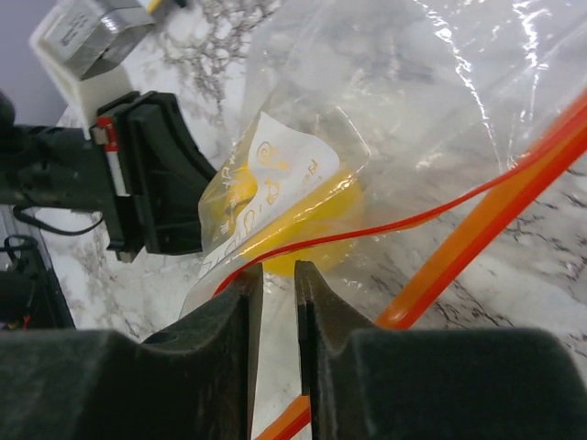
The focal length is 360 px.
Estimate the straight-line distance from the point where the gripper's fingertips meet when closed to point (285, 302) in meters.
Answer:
0.109

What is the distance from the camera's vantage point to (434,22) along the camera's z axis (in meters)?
0.247

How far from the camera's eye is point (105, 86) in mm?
199

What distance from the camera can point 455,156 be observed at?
214 millimetres

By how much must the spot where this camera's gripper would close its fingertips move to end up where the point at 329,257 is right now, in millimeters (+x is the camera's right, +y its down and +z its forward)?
(29, 4, 81)

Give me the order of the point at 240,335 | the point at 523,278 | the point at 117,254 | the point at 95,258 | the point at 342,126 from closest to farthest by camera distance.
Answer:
the point at 240,335
the point at 523,278
the point at 117,254
the point at 342,126
the point at 95,258

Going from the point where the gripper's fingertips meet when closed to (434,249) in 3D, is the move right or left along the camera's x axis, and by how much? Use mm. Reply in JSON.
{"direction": "right", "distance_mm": 86}

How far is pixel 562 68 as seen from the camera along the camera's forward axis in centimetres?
19.4

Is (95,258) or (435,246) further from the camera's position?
(95,258)

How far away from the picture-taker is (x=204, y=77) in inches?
15.18

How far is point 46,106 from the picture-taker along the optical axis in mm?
598

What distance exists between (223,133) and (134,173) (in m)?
0.139

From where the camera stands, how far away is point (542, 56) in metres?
0.202

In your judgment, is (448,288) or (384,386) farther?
(448,288)

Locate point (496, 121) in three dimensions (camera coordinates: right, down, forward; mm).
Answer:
(116, -58, 206)

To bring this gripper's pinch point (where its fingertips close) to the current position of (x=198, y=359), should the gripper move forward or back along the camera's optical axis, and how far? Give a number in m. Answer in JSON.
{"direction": "back", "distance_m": 0.107}

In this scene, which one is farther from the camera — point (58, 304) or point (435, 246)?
point (58, 304)

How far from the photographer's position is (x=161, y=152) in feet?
0.706

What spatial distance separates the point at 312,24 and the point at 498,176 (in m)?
0.212

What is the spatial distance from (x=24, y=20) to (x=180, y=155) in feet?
1.665

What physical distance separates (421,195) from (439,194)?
0.011 metres

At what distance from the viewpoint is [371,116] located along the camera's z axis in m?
0.254

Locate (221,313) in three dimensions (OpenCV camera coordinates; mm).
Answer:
(-18, 23, 90)

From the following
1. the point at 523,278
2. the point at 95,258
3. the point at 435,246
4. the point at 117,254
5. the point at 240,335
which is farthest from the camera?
the point at 95,258

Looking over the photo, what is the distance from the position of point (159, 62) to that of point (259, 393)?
1.334 ft

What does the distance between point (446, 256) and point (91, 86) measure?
21.2cm

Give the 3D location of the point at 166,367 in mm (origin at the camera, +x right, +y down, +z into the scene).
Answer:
(-15, 17, 41)
